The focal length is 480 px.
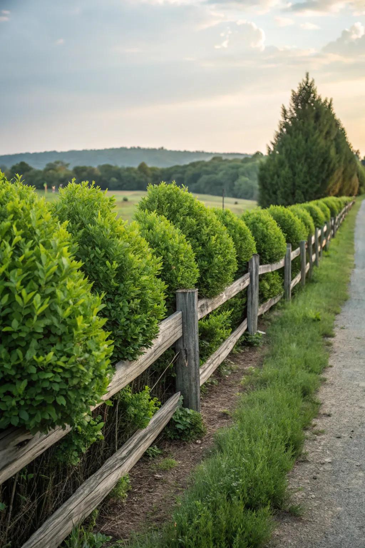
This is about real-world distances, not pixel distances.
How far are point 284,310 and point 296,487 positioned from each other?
18.7ft

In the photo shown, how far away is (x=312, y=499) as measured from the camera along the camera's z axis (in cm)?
359

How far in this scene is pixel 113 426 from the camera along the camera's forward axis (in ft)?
12.5

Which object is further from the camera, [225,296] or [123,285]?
[225,296]

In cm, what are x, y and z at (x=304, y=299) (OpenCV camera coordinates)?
(252, 52, 989)

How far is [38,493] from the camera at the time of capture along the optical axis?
3004mm

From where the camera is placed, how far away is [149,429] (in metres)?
3.96

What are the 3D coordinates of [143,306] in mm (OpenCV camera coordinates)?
(-292, 246, 3631)

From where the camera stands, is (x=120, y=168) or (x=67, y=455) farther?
(x=120, y=168)

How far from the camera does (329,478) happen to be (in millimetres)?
3881

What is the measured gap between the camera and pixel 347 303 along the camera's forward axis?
1055cm

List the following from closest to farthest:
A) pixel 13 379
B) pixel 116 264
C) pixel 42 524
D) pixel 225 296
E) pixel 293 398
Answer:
pixel 13 379, pixel 42 524, pixel 116 264, pixel 293 398, pixel 225 296

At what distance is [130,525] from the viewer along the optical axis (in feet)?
10.8

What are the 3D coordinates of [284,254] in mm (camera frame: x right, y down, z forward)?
(2058, -400, 9719)

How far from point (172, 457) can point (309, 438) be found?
134 cm

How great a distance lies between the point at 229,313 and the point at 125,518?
131 inches

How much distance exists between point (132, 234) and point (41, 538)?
207cm

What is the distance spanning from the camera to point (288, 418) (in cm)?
460

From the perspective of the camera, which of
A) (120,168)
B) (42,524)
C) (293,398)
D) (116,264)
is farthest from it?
(120,168)

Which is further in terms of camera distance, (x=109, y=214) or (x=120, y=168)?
(x=120, y=168)

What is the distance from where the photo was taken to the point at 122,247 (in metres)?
3.47

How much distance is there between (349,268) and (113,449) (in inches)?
521

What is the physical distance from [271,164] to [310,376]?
96.4 feet
